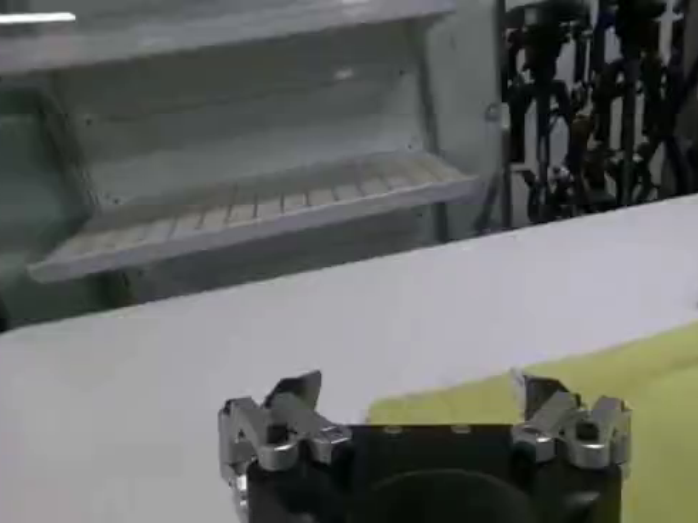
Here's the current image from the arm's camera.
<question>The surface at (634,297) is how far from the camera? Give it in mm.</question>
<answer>369mm.</answer>
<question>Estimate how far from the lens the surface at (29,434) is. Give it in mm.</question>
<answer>356mm.</answer>
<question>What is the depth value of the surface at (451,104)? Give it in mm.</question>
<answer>1089mm.</answer>
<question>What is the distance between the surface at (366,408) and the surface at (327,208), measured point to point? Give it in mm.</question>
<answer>703mm.</answer>
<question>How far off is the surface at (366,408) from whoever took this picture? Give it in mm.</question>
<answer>310mm.</answer>
